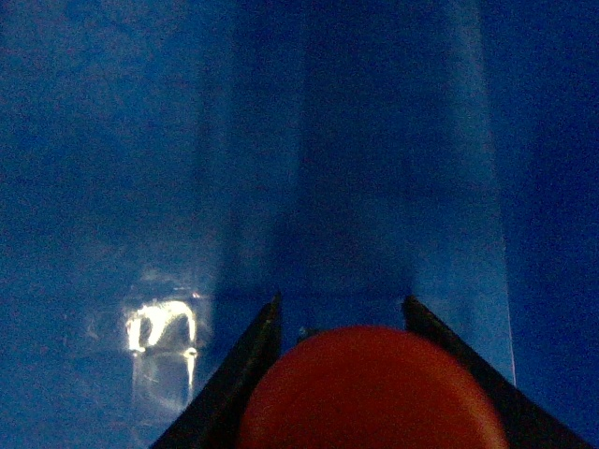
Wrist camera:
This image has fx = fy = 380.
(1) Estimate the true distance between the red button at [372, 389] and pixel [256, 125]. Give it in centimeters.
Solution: 16.7 cm
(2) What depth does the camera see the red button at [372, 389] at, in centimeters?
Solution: 6.0 cm
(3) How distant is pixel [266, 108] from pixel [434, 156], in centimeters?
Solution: 9.4 cm
